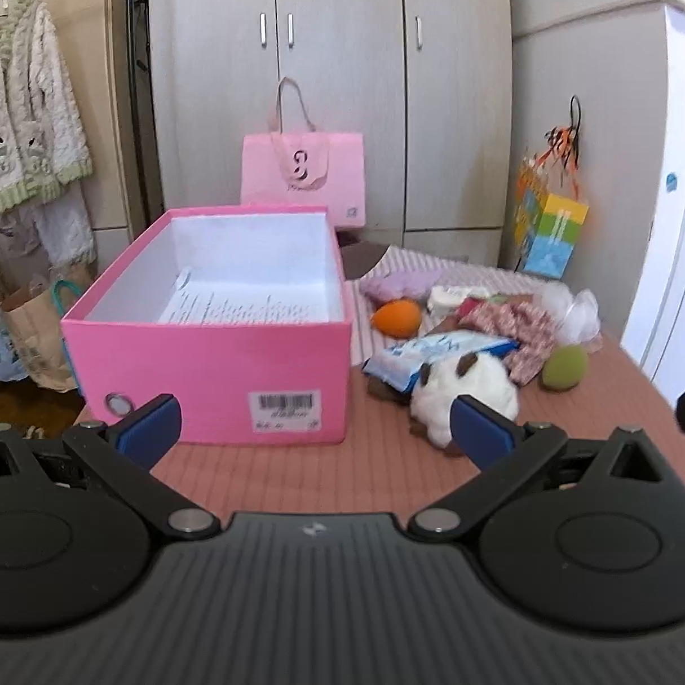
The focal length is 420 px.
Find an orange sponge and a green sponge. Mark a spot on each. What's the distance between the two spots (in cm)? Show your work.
Orange sponge: at (397, 317), depth ≈ 43.2 cm
Green sponge: at (565, 368), depth ≈ 34.2 cm
Difference across the image ≈ 15.7 cm
Depth difference = 43.2 − 34.2 = 9.0 cm
Distance = √(difference across the image² + depth difference²) = √(15.7² + 9.0²) = 18.1 cm
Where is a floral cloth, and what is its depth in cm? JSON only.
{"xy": [516, 322], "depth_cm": 38.2}
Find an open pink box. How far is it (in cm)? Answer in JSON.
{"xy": [217, 358], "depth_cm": 26.7}
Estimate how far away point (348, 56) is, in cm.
100.3
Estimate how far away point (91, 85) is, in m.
1.057
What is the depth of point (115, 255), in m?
1.324
